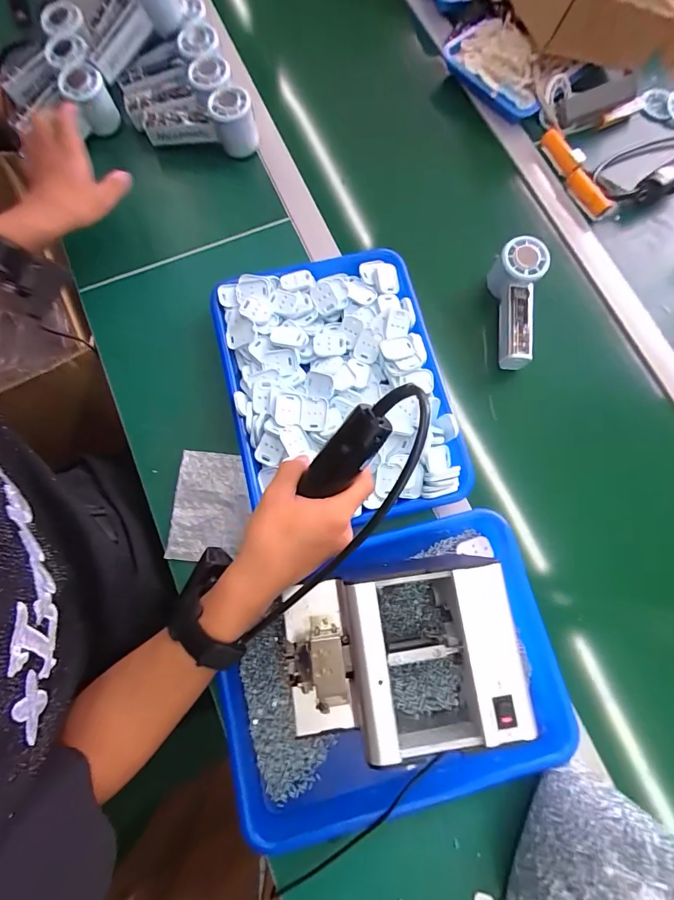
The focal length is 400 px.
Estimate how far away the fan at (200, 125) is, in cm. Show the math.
Endpoints: (142, 122), (256, 122)
True span ≈ 15.8 cm
Span in pixels = 256 - 142 = 114 px
Distance = focal length · true span / span in pixels = 400 · 15.8 / 114 = 55.4 cm
